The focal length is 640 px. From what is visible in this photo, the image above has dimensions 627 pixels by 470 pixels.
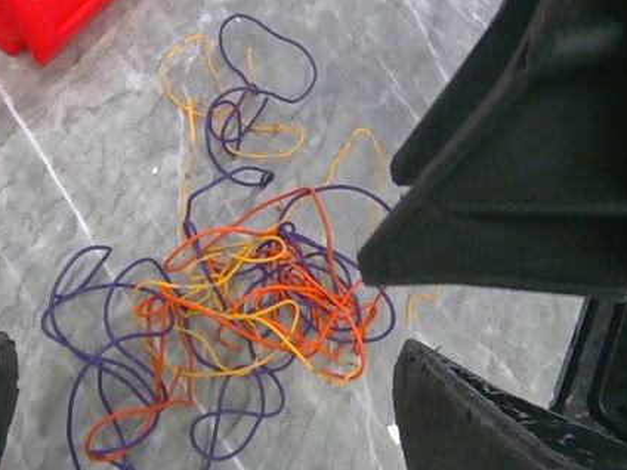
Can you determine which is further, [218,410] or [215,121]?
[215,121]

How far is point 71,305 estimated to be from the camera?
0.920ft

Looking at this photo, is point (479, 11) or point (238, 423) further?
point (479, 11)

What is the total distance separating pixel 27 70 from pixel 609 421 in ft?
1.219

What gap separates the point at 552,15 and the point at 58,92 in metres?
0.260

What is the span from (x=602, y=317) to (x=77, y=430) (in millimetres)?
321

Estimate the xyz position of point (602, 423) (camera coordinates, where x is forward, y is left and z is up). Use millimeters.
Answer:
(375, -161, -107)

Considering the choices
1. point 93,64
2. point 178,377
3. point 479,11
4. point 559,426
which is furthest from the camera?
point 479,11

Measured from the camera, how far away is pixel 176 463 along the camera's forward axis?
0.269m

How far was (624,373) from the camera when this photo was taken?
391 mm

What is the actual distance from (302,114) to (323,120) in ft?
0.044

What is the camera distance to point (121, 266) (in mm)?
299

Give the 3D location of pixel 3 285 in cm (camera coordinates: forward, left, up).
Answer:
(27.1, 13.9, -2.3)

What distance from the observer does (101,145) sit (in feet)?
1.062

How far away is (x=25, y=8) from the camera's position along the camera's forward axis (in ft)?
0.932

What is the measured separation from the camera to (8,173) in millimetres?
295

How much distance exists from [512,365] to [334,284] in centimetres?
11.3

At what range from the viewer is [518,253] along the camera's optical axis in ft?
0.598

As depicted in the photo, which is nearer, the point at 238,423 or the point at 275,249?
the point at 238,423

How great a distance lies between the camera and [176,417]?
0.278 meters

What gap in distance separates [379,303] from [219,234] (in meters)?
0.095

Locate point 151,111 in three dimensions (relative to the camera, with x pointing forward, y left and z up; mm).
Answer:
(346, 89, 68)

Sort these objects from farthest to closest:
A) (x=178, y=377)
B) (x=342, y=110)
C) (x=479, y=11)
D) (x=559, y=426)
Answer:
(x=479, y=11), (x=342, y=110), (x=178, y=377), (x=559, y=426)
